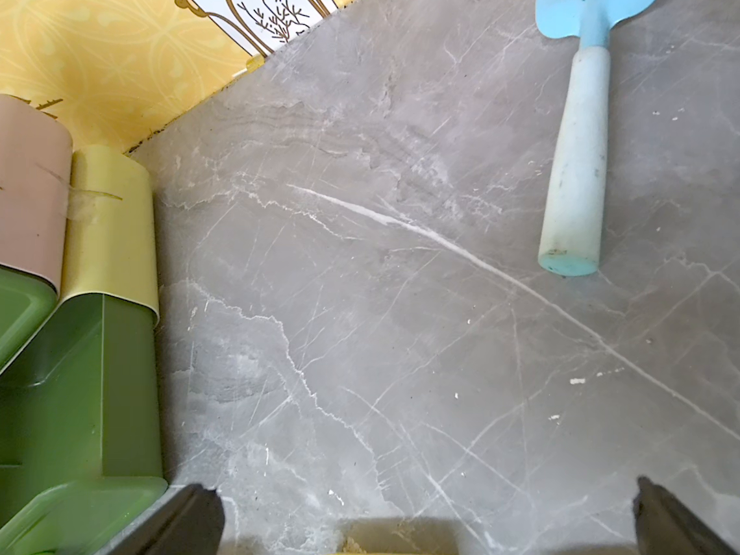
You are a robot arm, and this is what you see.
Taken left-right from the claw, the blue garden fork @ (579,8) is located 8.3 centimetres right.
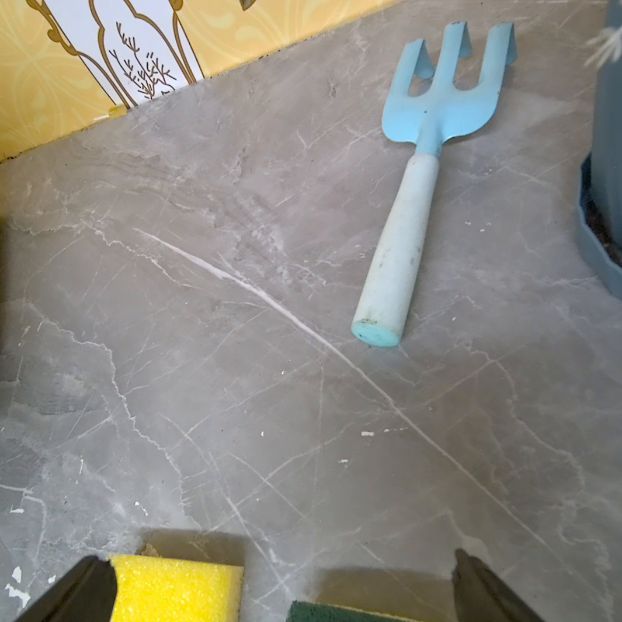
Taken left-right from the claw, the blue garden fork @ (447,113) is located 9.9 centimetres right.
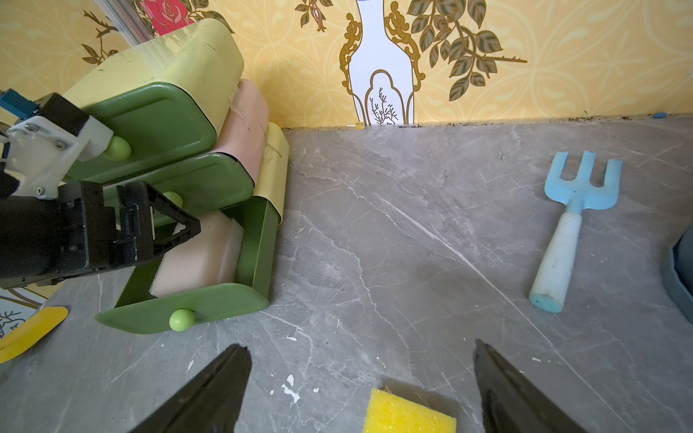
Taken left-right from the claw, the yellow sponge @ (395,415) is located 3.3 centimetres right.
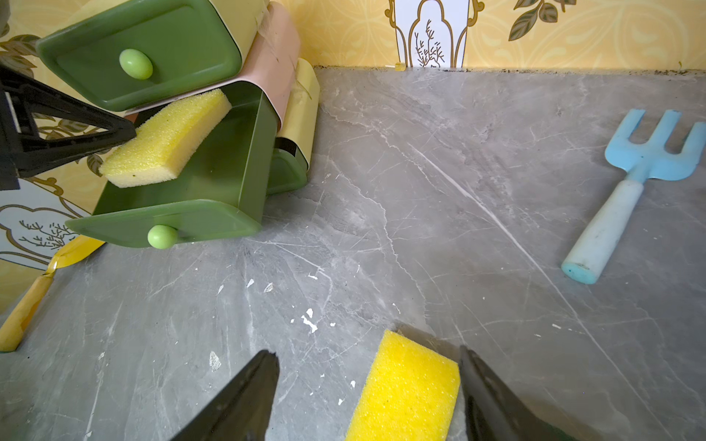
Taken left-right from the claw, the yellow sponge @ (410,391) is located 3.9 centimetres right.
